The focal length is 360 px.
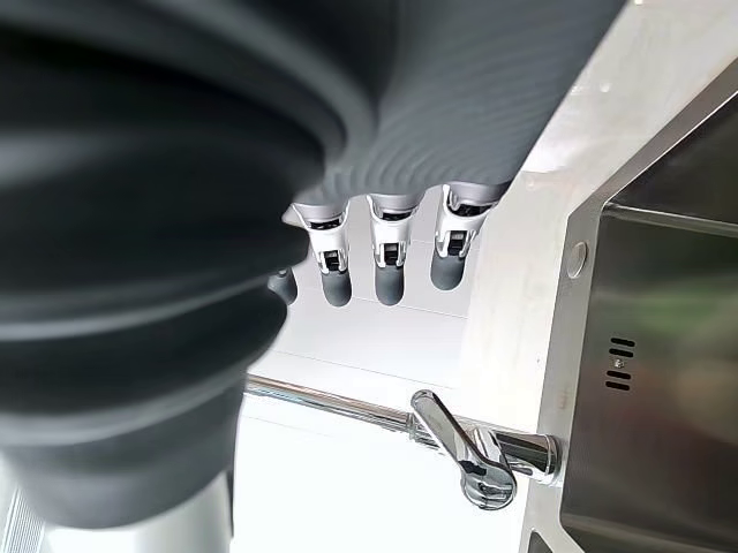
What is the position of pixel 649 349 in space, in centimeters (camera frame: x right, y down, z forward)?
(25.0, 4.6, 30.4)

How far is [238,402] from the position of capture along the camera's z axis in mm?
70

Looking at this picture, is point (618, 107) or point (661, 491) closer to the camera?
point (661, 491)

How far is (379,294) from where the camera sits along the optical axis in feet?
0.614

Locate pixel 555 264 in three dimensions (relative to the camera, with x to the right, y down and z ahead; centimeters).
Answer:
(28.8, -4.3, 51.4)

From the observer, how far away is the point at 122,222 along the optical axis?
0.047 m

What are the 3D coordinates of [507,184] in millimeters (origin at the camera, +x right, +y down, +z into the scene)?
(45, -32, 104)

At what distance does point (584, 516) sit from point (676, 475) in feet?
0.273

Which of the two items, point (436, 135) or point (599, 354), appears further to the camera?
point (599, 354)

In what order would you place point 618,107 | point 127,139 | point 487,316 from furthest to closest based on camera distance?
point 487,316, point 618,107, point 127,139

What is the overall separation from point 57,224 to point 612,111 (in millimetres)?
607

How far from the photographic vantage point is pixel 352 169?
8.3 cm

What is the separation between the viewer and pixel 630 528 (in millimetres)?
290

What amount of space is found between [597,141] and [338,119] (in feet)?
1.855

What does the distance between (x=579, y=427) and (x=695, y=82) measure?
1.055ft

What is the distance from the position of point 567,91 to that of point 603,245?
305 millimetres

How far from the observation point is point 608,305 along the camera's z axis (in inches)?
12.29

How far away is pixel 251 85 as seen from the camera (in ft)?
0.165

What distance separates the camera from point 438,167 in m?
0.087

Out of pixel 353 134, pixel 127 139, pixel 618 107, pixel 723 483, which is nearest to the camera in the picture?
pixel 127 139

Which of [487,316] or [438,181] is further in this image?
[487,316]

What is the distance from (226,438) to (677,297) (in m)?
0.378

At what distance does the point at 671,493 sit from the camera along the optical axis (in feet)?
0.962
